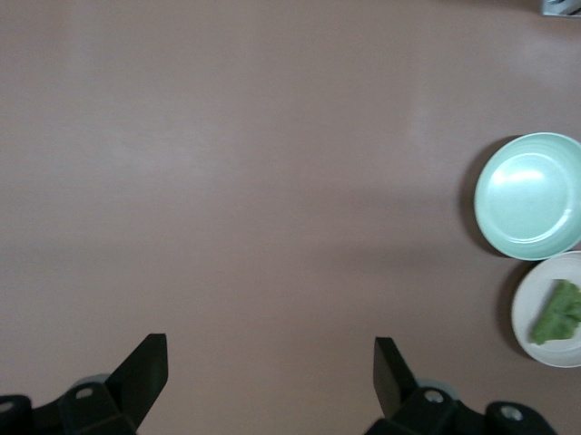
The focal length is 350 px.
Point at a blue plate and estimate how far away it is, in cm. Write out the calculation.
Location: (527, 198)
Edges: (527, 135), (527, 259)
Apparent size = 259 - 135 = 124 px
Actual size: about 19.4 cm
Depth = focal length * actual size / apparent size = 350 * 19.4 / 124 = 54.8 cm
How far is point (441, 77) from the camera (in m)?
0.54
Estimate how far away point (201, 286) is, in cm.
56.3
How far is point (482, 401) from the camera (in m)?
0.61
